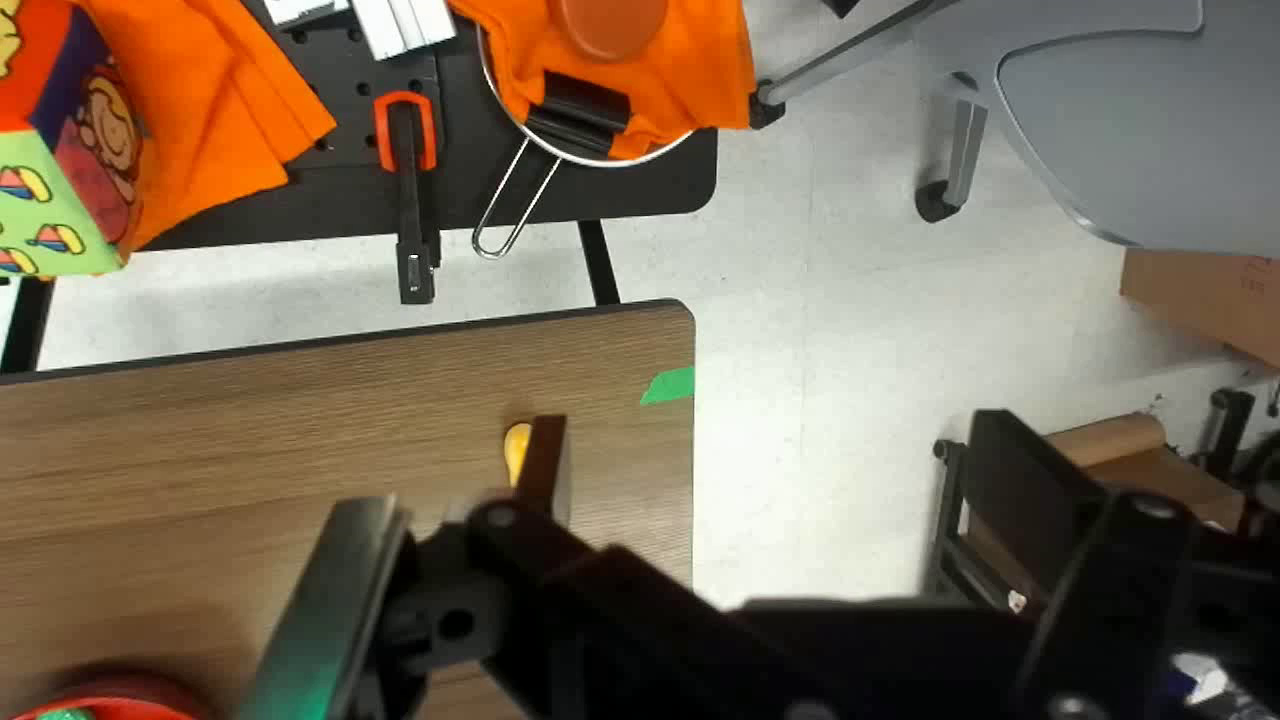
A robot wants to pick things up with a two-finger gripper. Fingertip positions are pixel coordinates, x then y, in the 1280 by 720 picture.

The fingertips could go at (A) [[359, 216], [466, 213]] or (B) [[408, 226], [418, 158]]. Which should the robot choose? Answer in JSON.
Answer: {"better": "A", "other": "too_narrow"}

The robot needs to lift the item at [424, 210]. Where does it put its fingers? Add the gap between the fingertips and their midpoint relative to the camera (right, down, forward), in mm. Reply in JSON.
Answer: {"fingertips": [[377, 194], [448, 191]], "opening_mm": 38, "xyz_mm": [-128, -95, 409]}

